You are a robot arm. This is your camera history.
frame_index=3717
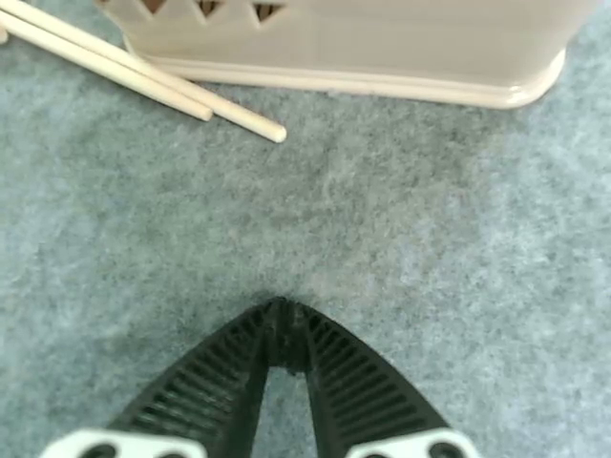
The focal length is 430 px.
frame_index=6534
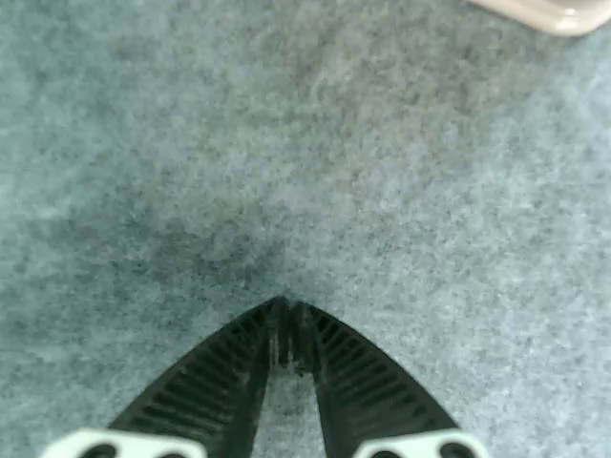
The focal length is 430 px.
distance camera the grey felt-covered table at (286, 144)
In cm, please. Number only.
14.4

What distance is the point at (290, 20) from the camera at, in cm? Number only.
14.3

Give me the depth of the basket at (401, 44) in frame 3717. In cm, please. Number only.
13.8

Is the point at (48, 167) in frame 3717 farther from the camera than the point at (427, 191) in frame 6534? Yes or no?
yes

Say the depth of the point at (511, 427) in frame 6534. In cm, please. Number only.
14.5

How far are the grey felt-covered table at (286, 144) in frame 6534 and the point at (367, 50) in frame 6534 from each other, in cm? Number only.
4.0

